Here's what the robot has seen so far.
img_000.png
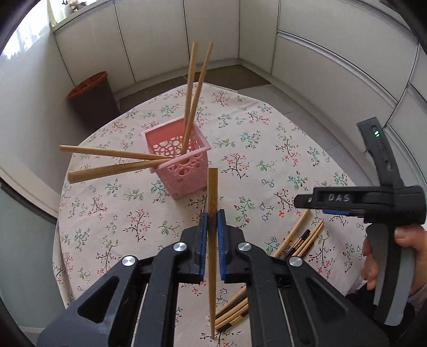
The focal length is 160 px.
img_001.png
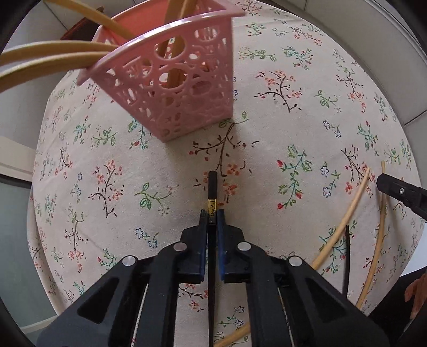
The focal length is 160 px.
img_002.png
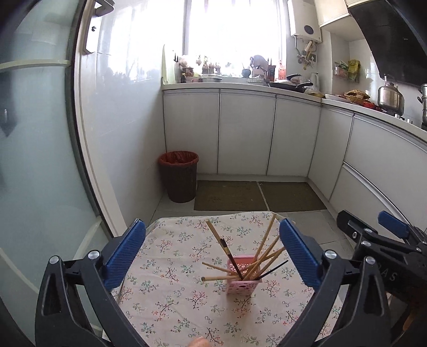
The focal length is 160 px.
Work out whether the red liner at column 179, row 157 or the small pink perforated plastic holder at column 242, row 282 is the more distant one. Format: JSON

{"answer": "red liner"}

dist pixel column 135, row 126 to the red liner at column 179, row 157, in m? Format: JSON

{"answer_m": 0.497}

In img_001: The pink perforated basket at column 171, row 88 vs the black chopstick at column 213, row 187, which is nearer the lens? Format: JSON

{"answer": "pink perforated basket"}

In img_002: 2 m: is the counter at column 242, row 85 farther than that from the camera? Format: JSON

{"answer": false}

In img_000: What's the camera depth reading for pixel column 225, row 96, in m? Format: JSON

{"answer_m": 0.410}

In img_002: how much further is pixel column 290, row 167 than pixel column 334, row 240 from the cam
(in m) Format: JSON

{"answer_m": 0.531}

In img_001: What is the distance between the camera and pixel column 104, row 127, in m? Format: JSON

{"answer_m": 0.156}

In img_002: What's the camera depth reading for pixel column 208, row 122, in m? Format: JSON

{"answer_m": 1.131}

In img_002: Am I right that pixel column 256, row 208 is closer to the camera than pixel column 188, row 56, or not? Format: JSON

{"answer": true}

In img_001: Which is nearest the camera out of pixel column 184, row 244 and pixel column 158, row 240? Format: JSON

{"answer": "pixel column 184, row 244"}

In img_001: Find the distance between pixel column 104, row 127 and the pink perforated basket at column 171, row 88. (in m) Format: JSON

{"answer_m": 0.128}

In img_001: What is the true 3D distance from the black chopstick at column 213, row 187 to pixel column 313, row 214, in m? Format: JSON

{"answer_m": 0.089}

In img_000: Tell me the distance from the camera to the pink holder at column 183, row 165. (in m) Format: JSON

{"answer_m": 0.208}

